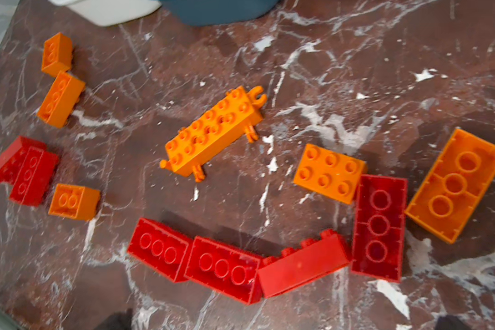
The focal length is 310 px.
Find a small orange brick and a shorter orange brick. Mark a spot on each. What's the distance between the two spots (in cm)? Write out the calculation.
Small orange brick: at (66, 90), depth ≈ 39.8 cm
Shorter orange brick: at (74, 200), depth ≈ 33.9 cm
Difference across the image ≈ 13.4 cm
Depth difference = 39.8 - 33.9 = 5.9 cm
Distance = √(difference across the image² + depth difference²) = √(13.4² + 5.9²) = 14.6 cm
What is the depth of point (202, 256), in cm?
25.5
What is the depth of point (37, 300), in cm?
34.6
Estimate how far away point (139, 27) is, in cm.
40.7
